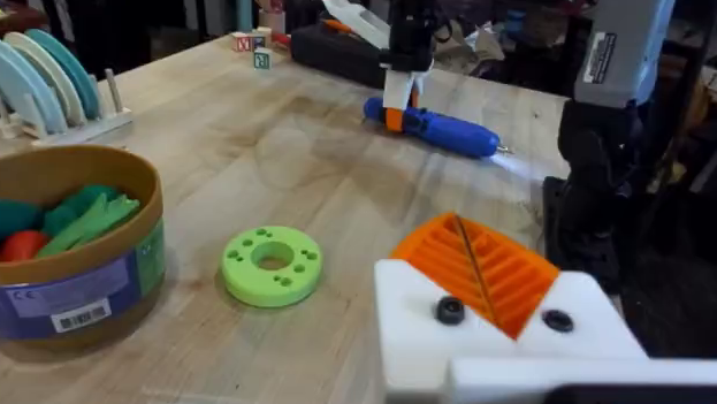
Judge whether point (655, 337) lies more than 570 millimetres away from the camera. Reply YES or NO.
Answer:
YES
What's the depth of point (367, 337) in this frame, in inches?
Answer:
13.3 inches
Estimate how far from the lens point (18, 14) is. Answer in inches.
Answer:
49.3 inches
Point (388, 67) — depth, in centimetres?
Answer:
58.3 centimetres
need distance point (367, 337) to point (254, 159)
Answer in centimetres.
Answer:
29.7 centimetres
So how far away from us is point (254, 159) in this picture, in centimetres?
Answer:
54.0 centimetres
